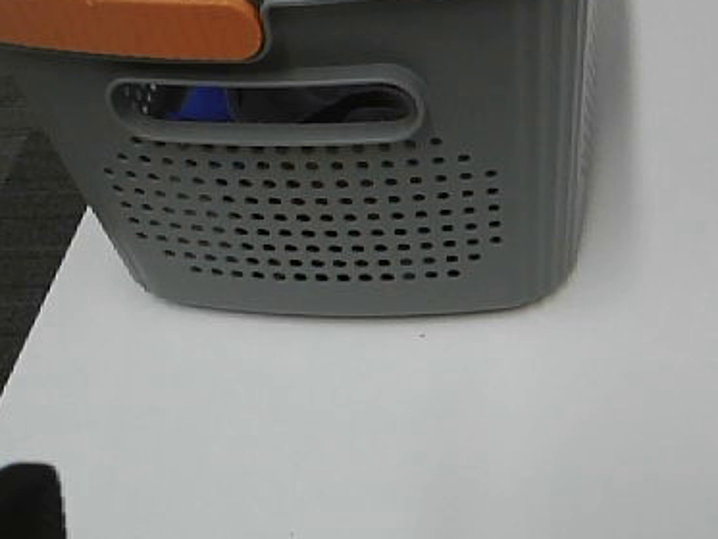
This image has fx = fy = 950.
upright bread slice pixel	Not in this picture.
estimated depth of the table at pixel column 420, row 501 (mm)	382
